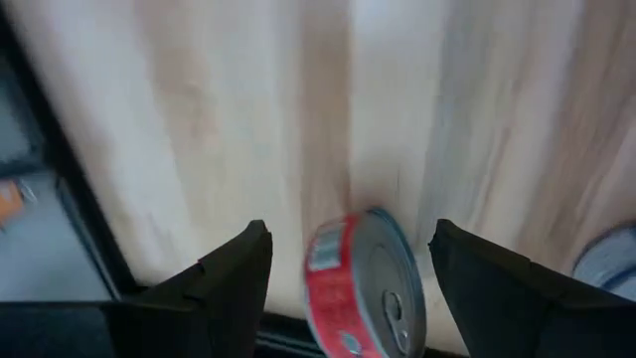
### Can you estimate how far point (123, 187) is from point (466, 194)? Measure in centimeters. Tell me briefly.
Point (466, 194) and point (123, 187) are 25.4cm apart.

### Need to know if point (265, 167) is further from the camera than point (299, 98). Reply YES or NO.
YES.

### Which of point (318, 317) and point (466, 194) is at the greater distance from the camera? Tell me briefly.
Between point (318, 317) and point (466, 194), the greater distance from the camera belongs to point (466, 194).

